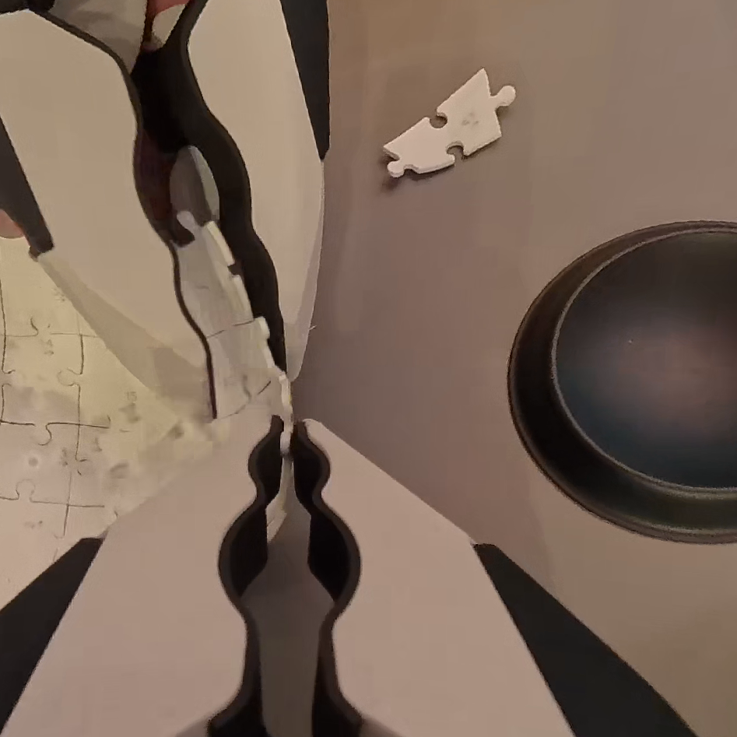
### If I'm looking through this camera, how far away is the surface at (668, 408)? In centimetres, please. Number only.
16.9

### Find the distance between the surface at (445, 724) and the surface at (425, 537). In centimetres, please. Number only.
3.3

### Estimate depth: the surface at (663, 488). In centimetres, please. Number only.
16.1

### Using depth, how far is the surface at (52, 199) from the surface at (663, 488)? In centimetres, please. Number only.
15.4

### How much more depth does the surface at (425, 537) have than the surface at (445, 724)? In centimetres, please. Number only.
3.1

